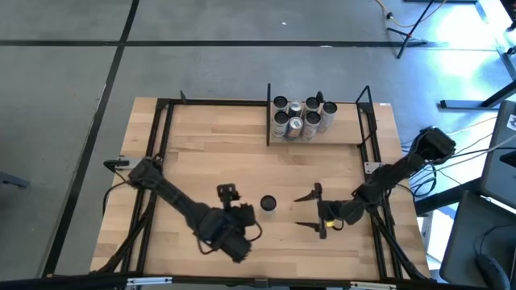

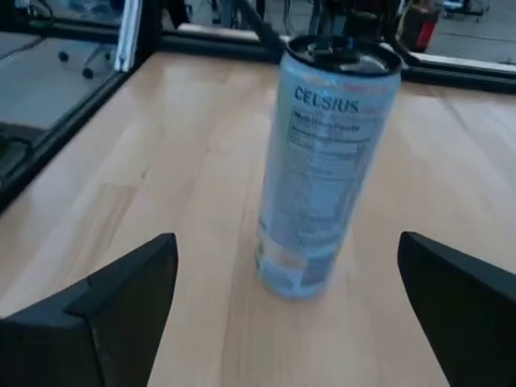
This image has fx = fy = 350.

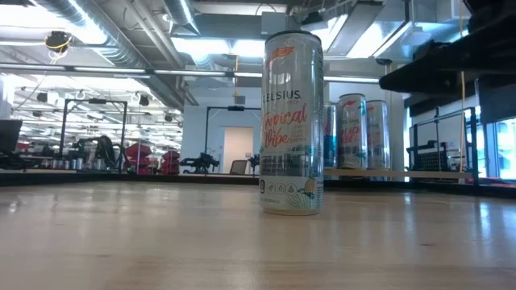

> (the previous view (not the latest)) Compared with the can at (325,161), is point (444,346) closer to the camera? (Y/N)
Y
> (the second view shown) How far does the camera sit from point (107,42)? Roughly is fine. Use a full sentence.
The range from the camera to point (107,42) is 59 centimeters.
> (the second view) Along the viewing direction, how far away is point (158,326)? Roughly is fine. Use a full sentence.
Point (158,326) appears at a camera distance of 9 centimeters.
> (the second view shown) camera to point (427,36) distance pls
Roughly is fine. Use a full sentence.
The distance from the camera to point (427,36) is 373 centimeters.
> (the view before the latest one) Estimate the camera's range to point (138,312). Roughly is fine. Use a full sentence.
Point (138,312) is at a depth of 8 centimeters.
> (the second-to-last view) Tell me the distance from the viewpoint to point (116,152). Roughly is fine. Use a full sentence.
The depth of point (116,152) is 35 centimeters.
